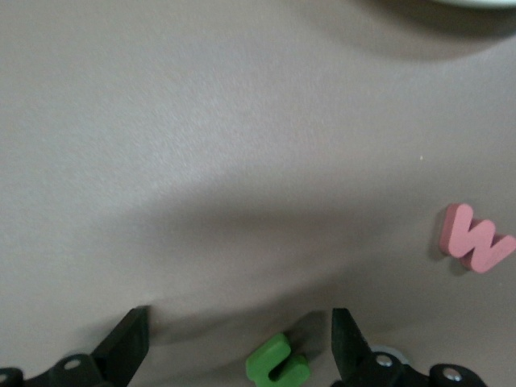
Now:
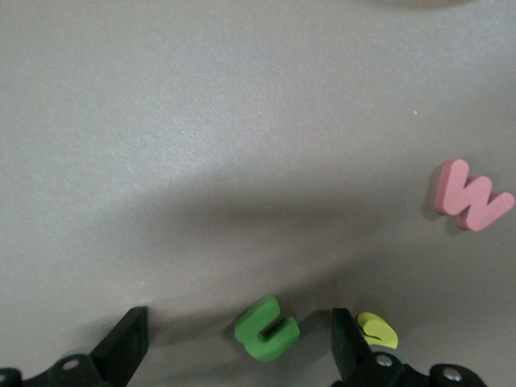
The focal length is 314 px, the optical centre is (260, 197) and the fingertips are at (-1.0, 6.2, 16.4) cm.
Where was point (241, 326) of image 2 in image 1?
[252, 365]
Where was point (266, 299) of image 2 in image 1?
[277, 338]
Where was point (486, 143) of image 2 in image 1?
[489, 188]
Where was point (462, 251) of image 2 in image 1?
[466, 290]
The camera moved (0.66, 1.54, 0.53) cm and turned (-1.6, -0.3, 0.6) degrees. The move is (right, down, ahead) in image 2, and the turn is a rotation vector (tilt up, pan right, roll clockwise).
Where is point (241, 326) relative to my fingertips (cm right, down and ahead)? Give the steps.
Same point in image 1: (252, 365)
Lens distortion: small
With the camera's turn undone = (252, 365) rotated by (1.6, 0.3, -0.6) degrees = (255, 354)
Parallax in y = 354 - 326 = 28 px
Pixels from centre = 354 - 197 = 157 px
Depth = (focal length × move down - pixels from centre × move ahead) / parallax = (314 × 1.54 - 157 × 0.53) / 28 = (483.56 - 83.21) / 28 = 400.35 / 28 = 14.3 cm
Right of the camera = (x - centre x) × depth / focal length = (241 - 260) × 14.3 / 314 = -0.9 cm
Down from the camera = (y - centre y) × depth / focal length = (326 - 197) × 14.3 / 314 = 5.9 cm
From the fingertips = (right, down, depth) - fingertips = (-0.9, 5.9, 14.3) - (-1.0, 6.2, 16.4) = (0.1, -0.3, -2.1) cm
Would closing now pinch that exact spot? yes
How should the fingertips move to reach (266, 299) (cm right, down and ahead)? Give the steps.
Same point in image 1: (277, 338)
Lens distortion: small
With the camera's turn undone = (277, 338) rotated by (1.6, 0.3, -0.6) degrees = (280, 327)
Parallax in y = 327 - 299 = 28 px
Pixels from centre = 327 - 197 = 130 px
Depth = (focal length × move down - pixels from centre × move ahead) / parallax = (314 × 1.54 - 130 × 0.53) / 28 = (483.56 - 68.9) / 28 = 414.66 / 28 = 14.8 cm
Right of the camera = (x - centre x) × depth / focal length = (266 - 260) × 14.8 / 314 = 0.3 cm
Down from the camera = (y - centre y) × depth / focal length = (299 - 197) × 14.8 / 314 = 4.8 cm
From the fingertips = (right, down, depth) - fingertips = (0.3, 4.8, 14.8) - (-1.0, 6.2, 16.4) = (1.3, -1.4, -1.6) cm
Would closing now pinch that exact spot? maybe
